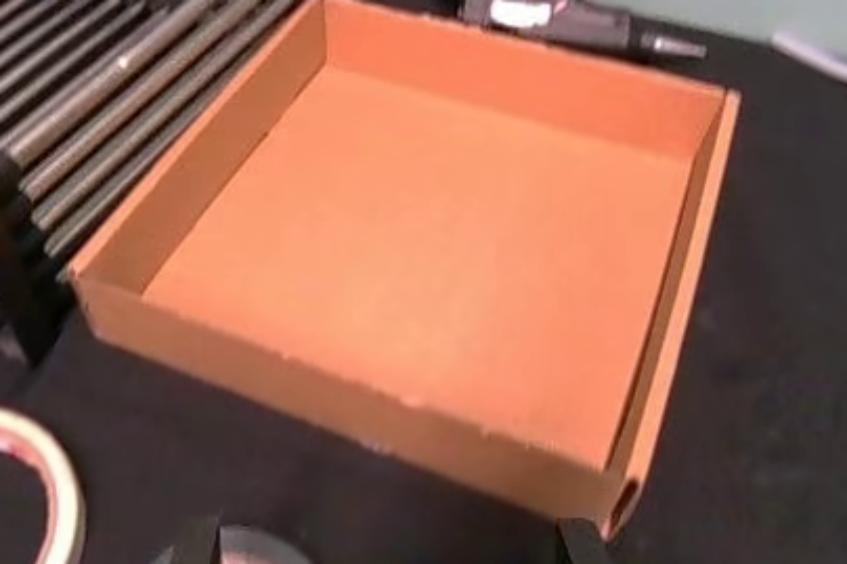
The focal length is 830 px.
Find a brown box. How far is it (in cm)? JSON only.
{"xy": [426, 235], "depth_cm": 35.0}
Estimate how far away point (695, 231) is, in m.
0.298
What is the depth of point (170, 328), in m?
0.288
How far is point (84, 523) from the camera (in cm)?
26.4
